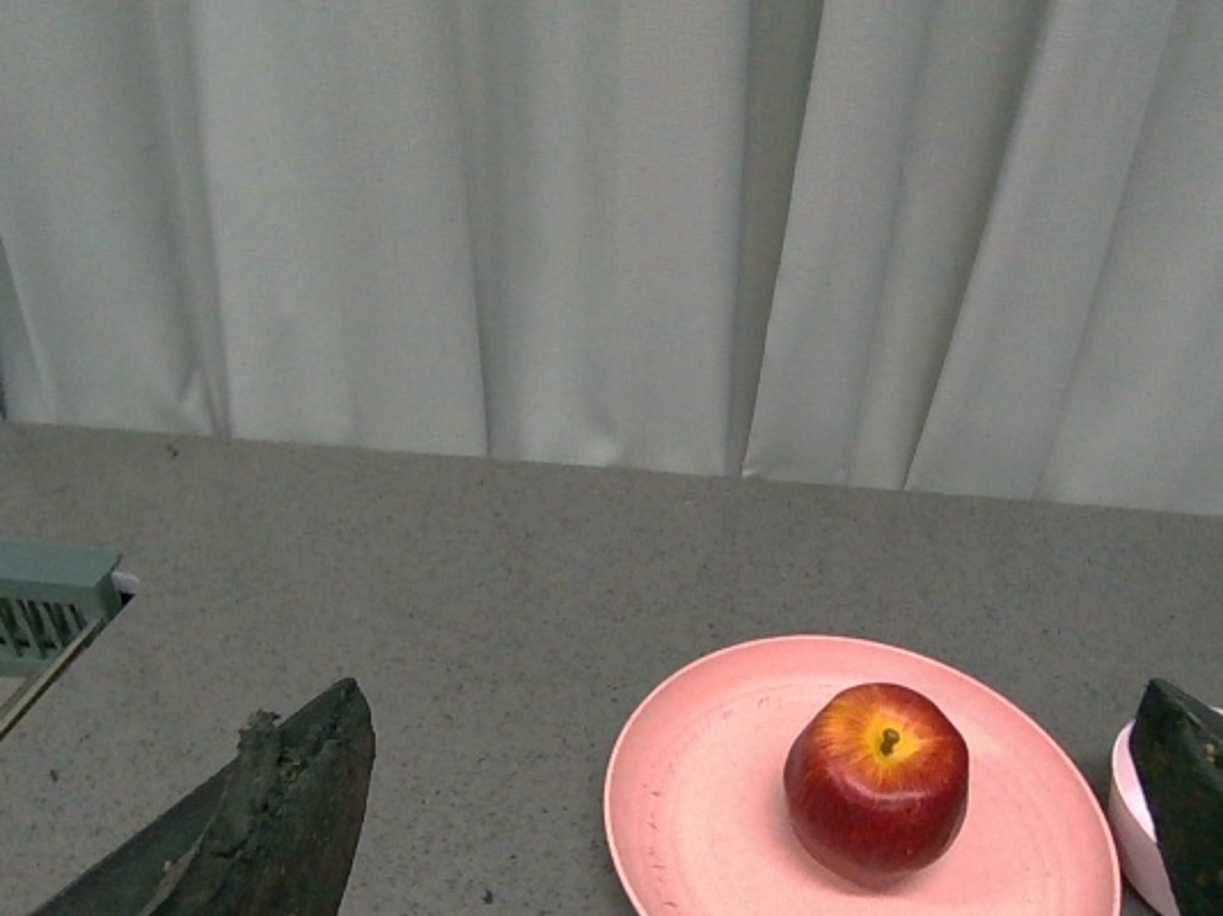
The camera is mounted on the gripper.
What's the minimum gripper opening that fits around the apple at pixel (876, 779)? Measure in cm. Just the number.
7.4
Work out how far the apple at pixel (876, 779) is from the camera's viewpoint. Measure in cm. Just the number.
37.0
